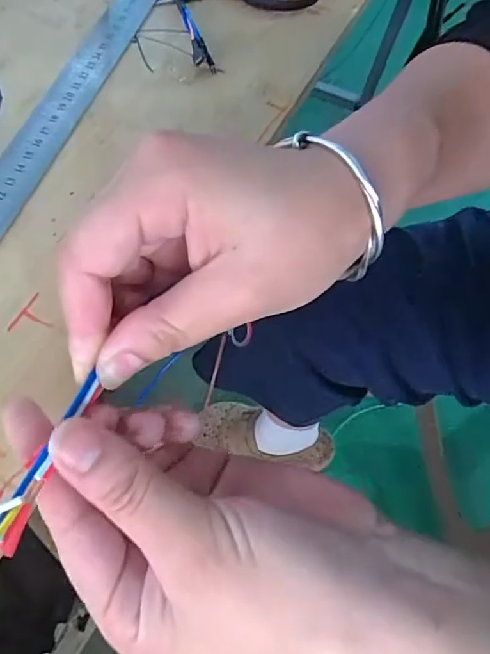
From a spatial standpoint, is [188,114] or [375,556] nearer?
[375,556]

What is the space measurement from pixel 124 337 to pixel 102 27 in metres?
0.24

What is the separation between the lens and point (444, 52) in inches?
10.99

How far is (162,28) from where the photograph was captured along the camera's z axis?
30.5 centimetres

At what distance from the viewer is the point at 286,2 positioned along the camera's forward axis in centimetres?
32.4

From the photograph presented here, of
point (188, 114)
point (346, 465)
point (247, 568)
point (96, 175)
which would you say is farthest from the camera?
point (346, 465)

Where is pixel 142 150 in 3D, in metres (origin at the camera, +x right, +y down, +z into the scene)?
(-0.033, -0.056, 0.146)

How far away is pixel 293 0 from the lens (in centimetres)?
32.6

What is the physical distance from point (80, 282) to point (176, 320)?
0.03m

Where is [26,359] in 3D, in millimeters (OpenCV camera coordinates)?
(-97, 13, 207)

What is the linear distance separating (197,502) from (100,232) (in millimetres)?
91

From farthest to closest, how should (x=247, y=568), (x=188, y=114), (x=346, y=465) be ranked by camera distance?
(x=346, y=465) > (x=188, y=114) > (x=247, y=568)

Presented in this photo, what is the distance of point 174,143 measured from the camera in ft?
0.48

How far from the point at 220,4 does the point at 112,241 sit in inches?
10.19

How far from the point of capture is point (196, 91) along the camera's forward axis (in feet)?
0.94

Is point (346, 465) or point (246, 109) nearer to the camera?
point (246, 109)

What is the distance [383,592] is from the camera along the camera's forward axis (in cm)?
16.4

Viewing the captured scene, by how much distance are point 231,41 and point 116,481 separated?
0.29 meters

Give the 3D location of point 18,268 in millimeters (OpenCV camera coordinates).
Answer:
(-109, -29, 220)

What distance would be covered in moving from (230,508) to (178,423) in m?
0.04

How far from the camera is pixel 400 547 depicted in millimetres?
183

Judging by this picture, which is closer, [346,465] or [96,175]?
[96,175]

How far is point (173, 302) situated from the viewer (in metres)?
0.17
